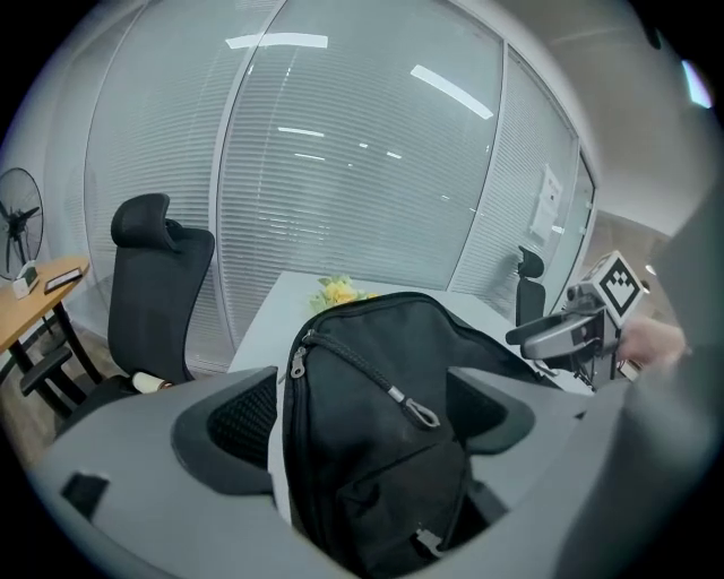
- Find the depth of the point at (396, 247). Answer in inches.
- 27.5 inches
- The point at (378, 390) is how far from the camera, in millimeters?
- 163 millimeters
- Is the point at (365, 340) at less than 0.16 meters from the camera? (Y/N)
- N
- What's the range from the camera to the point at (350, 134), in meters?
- 0.472 meters
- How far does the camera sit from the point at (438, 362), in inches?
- 8.3 inches
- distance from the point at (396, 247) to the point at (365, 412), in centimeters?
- 64.5 centimeters
